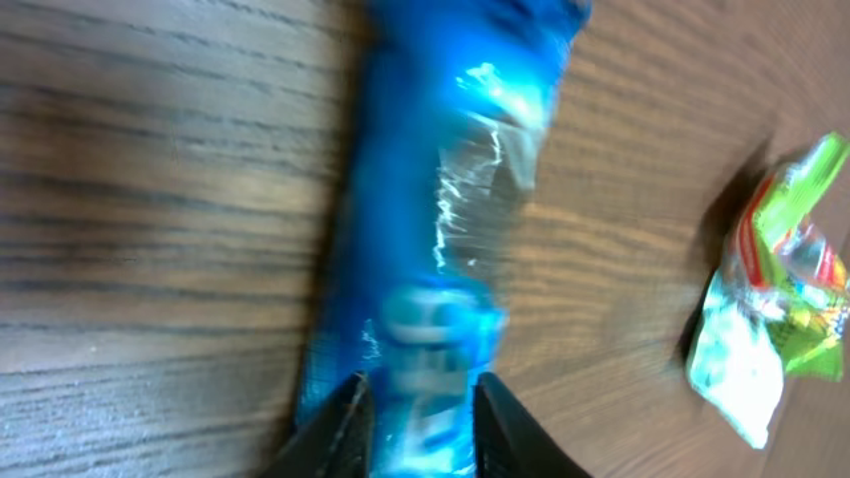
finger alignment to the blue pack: 12 millimeters to the right, 68 millimeters up
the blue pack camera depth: 100 millimeters
